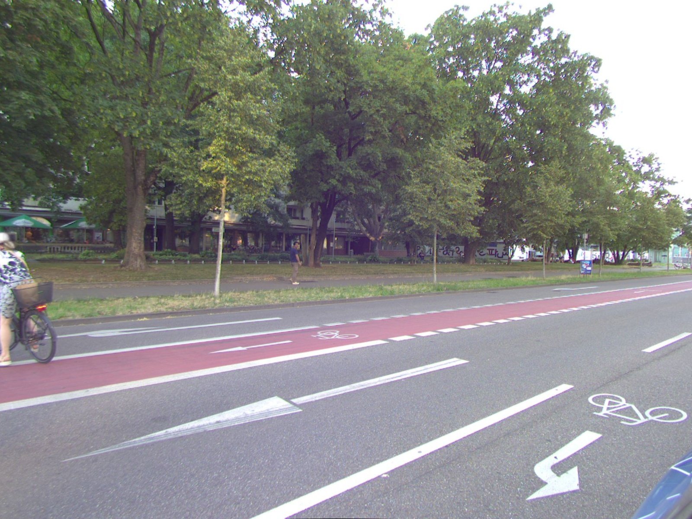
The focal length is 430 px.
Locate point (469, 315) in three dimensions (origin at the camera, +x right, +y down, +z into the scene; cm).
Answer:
(303, 133, 1057)

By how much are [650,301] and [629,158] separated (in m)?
46.2

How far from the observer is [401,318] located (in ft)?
32.5

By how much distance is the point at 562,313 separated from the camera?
11243mm

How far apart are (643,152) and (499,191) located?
38.2m

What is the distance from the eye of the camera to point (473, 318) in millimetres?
10150

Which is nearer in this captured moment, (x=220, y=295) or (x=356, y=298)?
(x=220, y=295)

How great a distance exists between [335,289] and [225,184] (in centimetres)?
579

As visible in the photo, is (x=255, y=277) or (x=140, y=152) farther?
(x=255, y=277)

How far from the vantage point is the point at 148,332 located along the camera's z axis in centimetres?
788

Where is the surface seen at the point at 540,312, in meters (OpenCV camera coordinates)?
(5.19, 1.34, 11.55)

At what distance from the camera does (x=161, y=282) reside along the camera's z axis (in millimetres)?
15442

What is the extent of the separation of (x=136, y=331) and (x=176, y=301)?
3.60 m

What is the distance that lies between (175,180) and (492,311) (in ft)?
31.4

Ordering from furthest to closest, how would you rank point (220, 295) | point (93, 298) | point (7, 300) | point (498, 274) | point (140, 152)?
point (498, 274) → point (140, 152) → point (220, 295) → point (93, 298) → point (7, 300)

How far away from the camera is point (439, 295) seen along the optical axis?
16.0m

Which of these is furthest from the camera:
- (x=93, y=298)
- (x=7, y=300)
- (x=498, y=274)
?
(x=498, y=274)

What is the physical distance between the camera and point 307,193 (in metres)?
19.0

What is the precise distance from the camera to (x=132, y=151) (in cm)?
1792

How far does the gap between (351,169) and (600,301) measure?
32.3 feet

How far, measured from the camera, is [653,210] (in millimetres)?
37170

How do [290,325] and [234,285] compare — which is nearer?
[290,325]

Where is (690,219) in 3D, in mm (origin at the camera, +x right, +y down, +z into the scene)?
(34372, -3807, 43329)
